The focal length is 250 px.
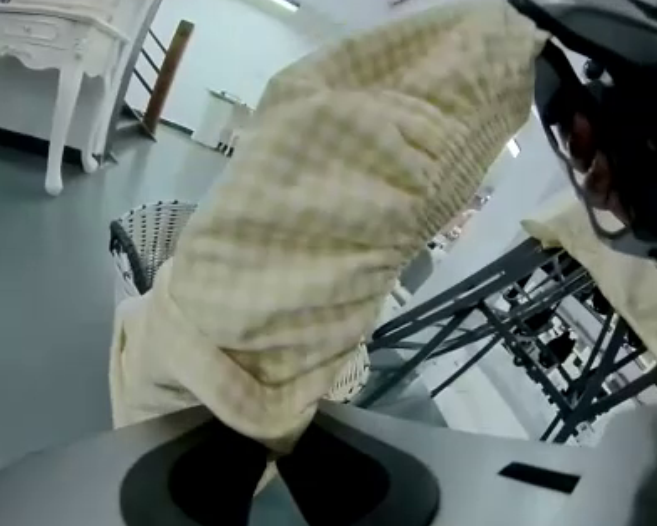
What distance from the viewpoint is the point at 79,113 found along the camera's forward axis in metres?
0.81

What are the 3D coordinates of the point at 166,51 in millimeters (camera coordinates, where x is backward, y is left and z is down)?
(-1776, 1472, -2188)

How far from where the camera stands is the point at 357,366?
1.117 feet

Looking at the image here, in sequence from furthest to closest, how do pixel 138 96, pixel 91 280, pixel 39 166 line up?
pixel 138 96, pixel 39 166, pixel 91 280

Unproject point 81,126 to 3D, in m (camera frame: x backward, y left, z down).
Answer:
(-0.846, 1.248, -0.763)

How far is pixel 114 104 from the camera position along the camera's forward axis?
986 millimetres

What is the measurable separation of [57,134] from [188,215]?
0.90m

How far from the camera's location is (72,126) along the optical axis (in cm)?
82.8

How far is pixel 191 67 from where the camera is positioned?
109.00 inches

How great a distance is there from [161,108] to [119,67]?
1.54m

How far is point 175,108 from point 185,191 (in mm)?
2681

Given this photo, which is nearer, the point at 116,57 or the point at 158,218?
the point at 158,218

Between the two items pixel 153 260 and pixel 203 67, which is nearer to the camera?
pixel 153 260

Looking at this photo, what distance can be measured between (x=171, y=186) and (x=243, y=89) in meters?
2.78

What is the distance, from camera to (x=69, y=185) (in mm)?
800

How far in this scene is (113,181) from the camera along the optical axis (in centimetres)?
105.1

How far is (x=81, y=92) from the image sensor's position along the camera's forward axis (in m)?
0.75

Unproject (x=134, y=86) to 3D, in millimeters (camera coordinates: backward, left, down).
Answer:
(-2433, 2498, -2532)

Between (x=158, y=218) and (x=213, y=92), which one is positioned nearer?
(x=158, y=218)

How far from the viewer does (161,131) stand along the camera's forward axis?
2.56 m

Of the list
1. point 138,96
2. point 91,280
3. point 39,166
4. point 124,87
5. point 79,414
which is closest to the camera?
point 79,414

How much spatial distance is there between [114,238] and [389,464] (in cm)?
31.4

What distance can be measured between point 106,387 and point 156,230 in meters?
0.39
